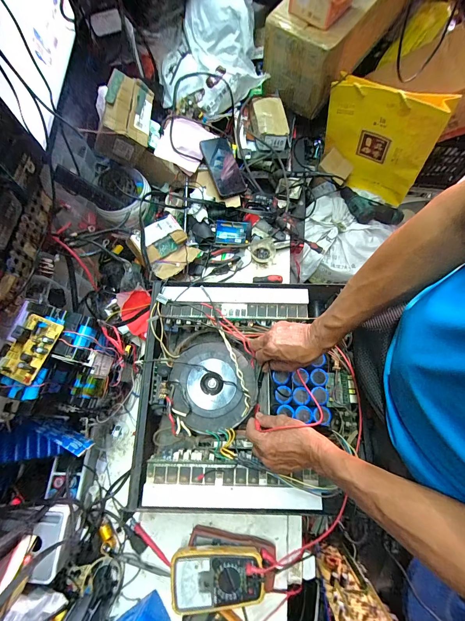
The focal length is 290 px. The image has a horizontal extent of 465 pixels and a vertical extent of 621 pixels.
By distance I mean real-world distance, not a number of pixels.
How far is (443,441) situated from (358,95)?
811mm

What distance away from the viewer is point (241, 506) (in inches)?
19.56

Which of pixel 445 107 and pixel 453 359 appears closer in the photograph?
pixel 453 359

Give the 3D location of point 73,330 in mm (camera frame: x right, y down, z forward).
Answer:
(-245, 30, 441)

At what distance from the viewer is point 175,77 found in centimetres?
72.6

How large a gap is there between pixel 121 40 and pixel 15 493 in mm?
993

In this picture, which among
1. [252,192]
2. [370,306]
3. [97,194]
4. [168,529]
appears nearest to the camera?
[370,306]

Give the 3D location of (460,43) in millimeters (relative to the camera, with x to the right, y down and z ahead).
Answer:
(687, -803, 862)

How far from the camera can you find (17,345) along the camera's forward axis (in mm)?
427

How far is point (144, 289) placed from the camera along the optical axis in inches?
27.57

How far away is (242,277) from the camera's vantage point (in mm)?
765

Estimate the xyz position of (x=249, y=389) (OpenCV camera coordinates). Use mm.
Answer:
(33, 156, 569)

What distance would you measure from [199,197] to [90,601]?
86.4cm

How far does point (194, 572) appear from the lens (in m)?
0.51

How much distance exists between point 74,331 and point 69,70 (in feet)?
2.27

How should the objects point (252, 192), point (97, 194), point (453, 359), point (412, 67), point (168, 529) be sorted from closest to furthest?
point (453, 359), point (168, 529), point (97, 194), point (252, 192), point (412, 67)

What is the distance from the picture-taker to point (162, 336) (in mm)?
575

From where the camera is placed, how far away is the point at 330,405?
0.58m

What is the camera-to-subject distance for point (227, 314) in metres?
0.62

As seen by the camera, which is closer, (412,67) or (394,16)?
(394,16)

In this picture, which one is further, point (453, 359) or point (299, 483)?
point (299, 483)

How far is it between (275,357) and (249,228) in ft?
1.26

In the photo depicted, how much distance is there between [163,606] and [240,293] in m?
0.63
